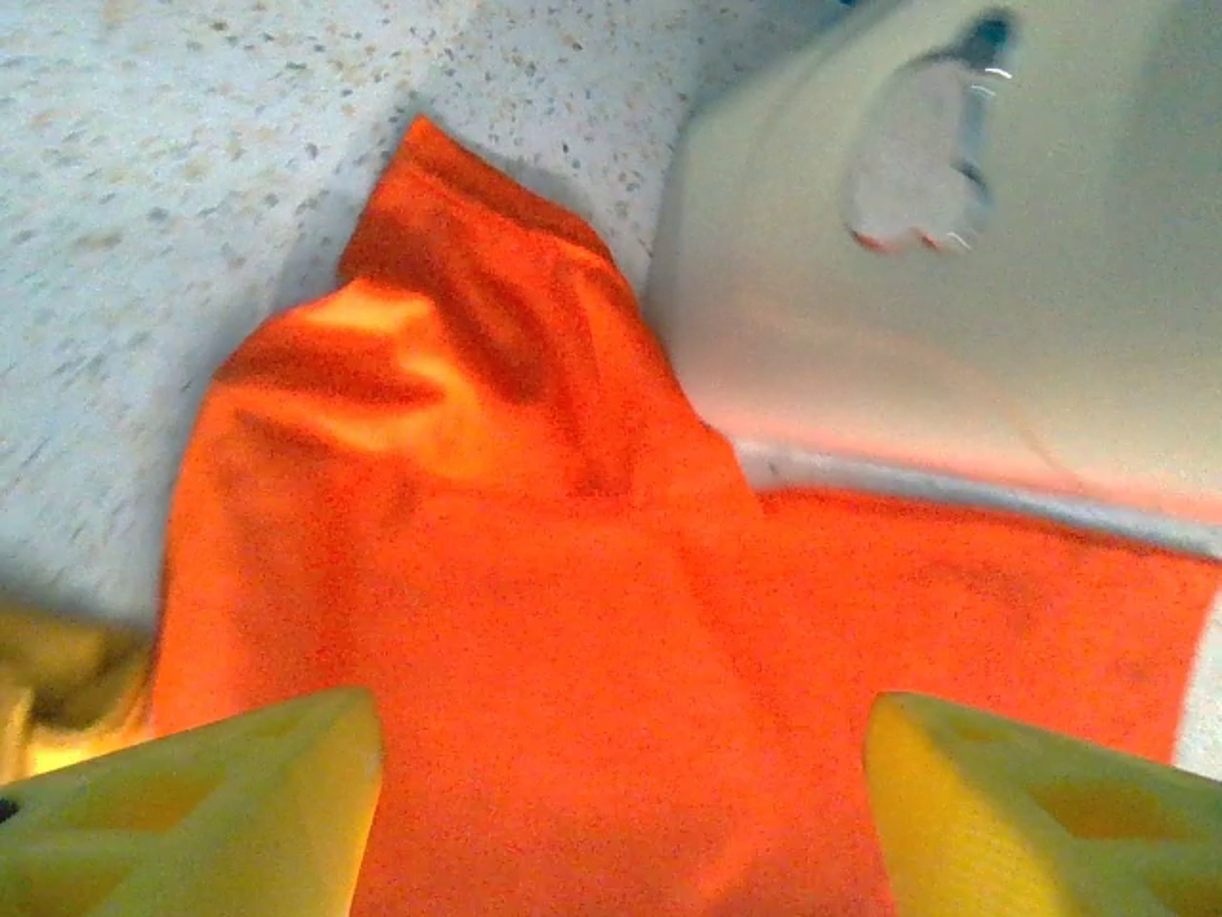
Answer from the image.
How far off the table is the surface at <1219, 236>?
approximately 177 mm
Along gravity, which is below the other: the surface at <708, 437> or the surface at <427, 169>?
the surface at <427, 169>
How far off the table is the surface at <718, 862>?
approximately 16 mm
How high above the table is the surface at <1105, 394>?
approximately 164 mm
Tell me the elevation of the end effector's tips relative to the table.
approximately 154 mm
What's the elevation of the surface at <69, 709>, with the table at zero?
approximately 19 mm
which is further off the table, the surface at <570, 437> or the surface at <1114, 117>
the surface at <1114, 117>
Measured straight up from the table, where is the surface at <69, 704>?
approximately 18 mm
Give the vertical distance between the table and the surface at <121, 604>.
approximately 0 mm
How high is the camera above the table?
approximately 234 mm
